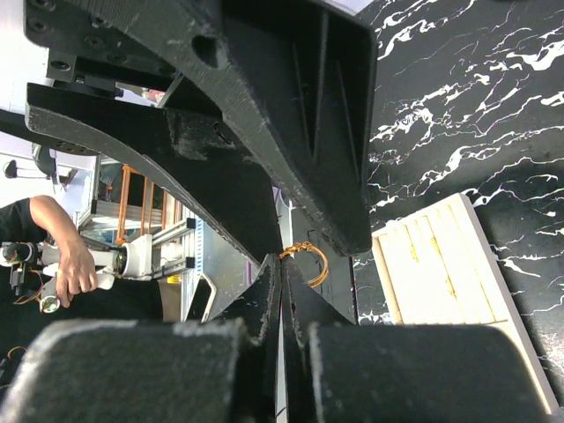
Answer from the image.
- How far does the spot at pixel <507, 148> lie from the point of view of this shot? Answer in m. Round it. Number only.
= 0.39
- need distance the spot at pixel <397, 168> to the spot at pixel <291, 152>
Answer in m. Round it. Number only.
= 0.42
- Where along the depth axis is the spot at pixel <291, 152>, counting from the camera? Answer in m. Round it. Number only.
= 0.10
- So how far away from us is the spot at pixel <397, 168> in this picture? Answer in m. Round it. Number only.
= 0.49
